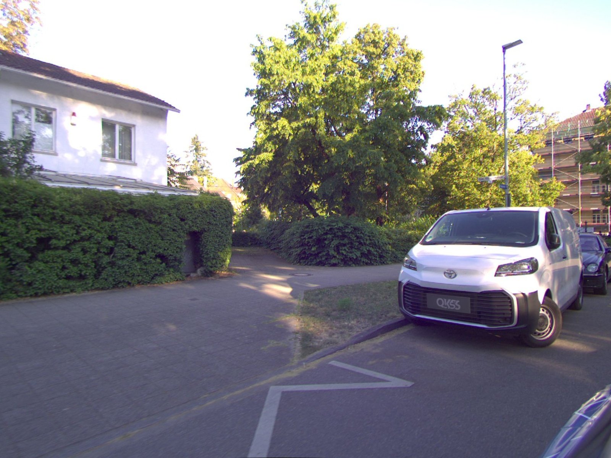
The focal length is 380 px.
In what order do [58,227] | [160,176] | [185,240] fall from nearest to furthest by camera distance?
[58,227] → [185,240] → [160,176]

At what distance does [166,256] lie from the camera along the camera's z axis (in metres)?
9.87

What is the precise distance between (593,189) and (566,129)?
357 inches

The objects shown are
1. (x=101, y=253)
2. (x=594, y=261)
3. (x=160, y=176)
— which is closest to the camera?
(x=101, y=253)

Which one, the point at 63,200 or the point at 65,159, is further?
the point at 65,159

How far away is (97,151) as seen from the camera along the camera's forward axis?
13594 millimetres

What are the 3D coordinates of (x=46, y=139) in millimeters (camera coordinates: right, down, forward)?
(-8957, -2998, 12567)

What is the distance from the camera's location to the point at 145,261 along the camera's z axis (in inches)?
368

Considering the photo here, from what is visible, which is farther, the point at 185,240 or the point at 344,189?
the point at 344,189

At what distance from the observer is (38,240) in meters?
8.70

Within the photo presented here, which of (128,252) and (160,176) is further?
(160,176)

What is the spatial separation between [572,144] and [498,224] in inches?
2447

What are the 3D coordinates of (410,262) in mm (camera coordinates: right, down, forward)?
(1591, 498, 5905)

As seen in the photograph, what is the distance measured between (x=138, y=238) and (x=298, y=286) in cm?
414

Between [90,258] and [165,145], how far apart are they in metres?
8.42

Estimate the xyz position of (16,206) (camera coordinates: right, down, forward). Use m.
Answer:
(-5.78, -0.43, 7.25)

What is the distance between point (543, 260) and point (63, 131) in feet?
46.9

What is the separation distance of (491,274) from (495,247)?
53cm

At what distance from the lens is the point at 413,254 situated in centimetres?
577

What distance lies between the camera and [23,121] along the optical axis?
12039mm

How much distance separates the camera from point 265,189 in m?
19.9

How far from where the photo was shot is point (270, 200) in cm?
1887

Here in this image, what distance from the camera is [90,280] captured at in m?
8.32
